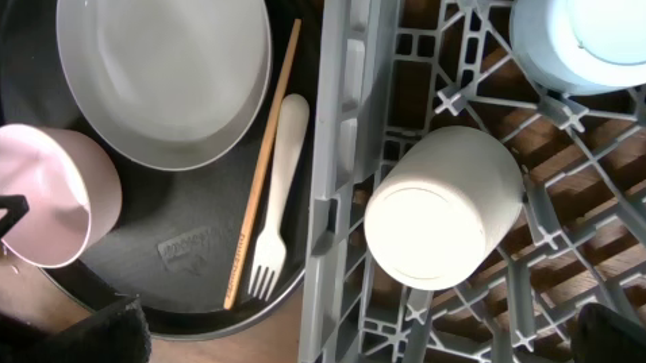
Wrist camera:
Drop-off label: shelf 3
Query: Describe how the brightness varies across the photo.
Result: The pale cups on the right are very bright, while the dark round surface and the lower corners are much dimmer.
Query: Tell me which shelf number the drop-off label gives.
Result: The label gives shelf 3.
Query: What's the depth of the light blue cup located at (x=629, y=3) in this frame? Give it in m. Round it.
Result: 0.14 metres
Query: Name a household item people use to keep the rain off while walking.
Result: People use an umbrella to keep the rain off.
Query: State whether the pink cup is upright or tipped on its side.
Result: The pink cup is tipped on its side.
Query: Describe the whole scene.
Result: A grey plastic rack on the right holds pale cups above a brown wooden surface. To its left, a dark round tray or pan holds a pale bowl, a pink cup and some utensils. Dark gripper parts show at the edges of the view.
